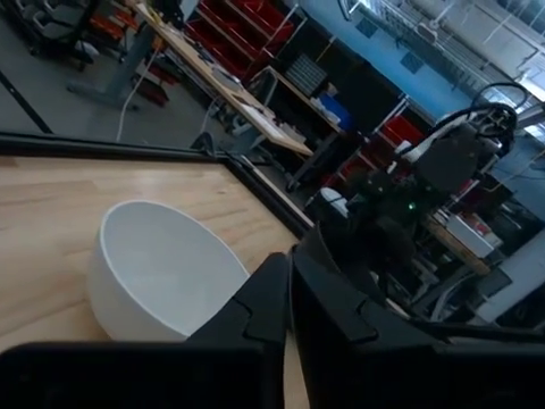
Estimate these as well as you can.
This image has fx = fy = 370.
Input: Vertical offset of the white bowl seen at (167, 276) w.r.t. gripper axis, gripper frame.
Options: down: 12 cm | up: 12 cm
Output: down: 12 cm
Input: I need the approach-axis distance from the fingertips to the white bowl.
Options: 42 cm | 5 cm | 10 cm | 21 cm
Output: 21 cm
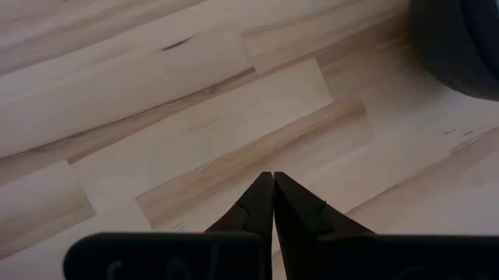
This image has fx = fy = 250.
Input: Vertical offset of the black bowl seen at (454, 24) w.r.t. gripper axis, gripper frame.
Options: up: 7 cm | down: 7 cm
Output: up: 7 cm
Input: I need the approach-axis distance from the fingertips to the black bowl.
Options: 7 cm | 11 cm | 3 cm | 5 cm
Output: 7 cm
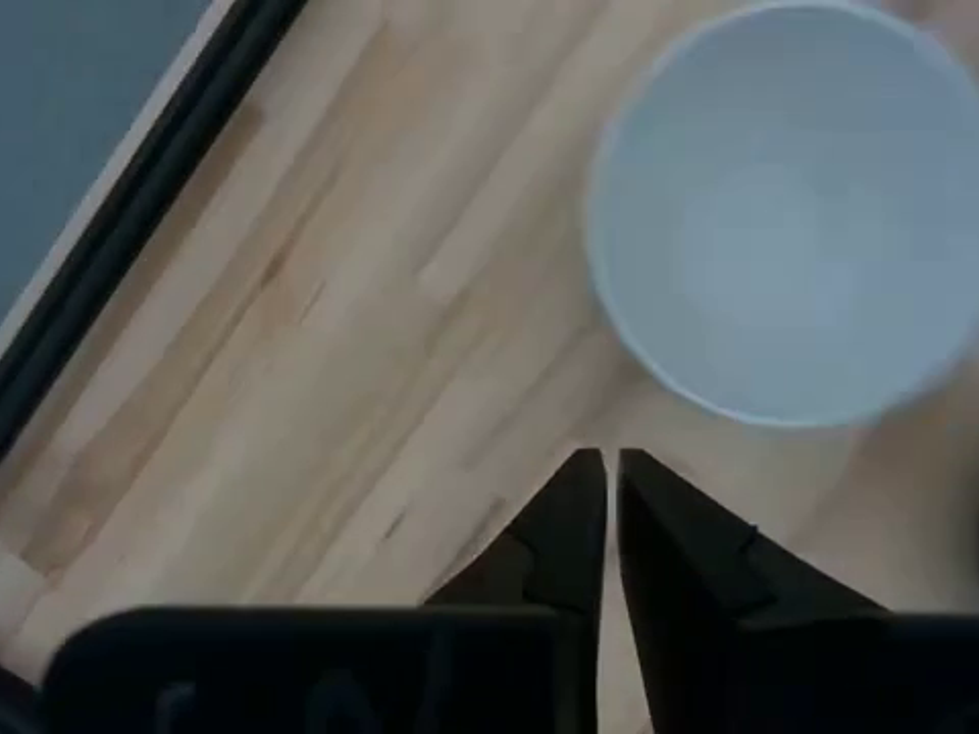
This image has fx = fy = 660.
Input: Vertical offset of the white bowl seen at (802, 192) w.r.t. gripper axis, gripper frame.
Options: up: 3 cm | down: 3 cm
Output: up: 3 cm
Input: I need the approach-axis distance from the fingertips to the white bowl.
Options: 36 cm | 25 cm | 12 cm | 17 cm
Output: 17 cm
